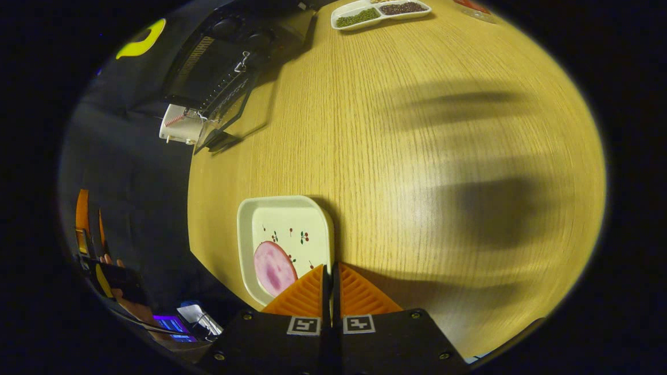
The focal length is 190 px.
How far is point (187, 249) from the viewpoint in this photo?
724 mm

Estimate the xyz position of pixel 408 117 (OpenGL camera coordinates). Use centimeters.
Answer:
(5.5, 5.8, -11.8)

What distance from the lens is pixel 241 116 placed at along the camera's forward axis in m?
0.292

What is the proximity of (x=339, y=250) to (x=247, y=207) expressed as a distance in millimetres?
127

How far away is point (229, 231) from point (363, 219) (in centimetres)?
25.5

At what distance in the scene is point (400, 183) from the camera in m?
0.119

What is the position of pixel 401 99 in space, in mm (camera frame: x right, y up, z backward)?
(53, 78, -122)

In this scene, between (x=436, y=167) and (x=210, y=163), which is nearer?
(x=436, y=167)

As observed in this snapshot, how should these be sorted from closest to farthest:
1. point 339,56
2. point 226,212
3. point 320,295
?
point 320,295 → point 339,56 → point 226,212

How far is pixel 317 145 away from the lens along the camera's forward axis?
6.57 inches

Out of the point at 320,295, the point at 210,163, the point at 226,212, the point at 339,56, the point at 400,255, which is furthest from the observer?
the point at 210,163

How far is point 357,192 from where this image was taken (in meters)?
0.138

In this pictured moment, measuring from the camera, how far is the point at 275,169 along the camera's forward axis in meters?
0.203

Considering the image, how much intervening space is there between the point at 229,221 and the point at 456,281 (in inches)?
12.59

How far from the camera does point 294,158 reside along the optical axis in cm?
18.4

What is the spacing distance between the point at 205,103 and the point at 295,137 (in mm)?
293

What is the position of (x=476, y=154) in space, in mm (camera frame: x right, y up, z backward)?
(91, 24, -88)

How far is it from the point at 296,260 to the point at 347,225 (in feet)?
0.232

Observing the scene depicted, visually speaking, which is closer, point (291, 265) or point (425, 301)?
point (425, 301)

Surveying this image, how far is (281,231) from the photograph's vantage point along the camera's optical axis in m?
0.179

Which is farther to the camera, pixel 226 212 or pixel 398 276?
pixel 226 212

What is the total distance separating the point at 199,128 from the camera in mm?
429

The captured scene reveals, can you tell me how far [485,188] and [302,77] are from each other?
0.790 feet
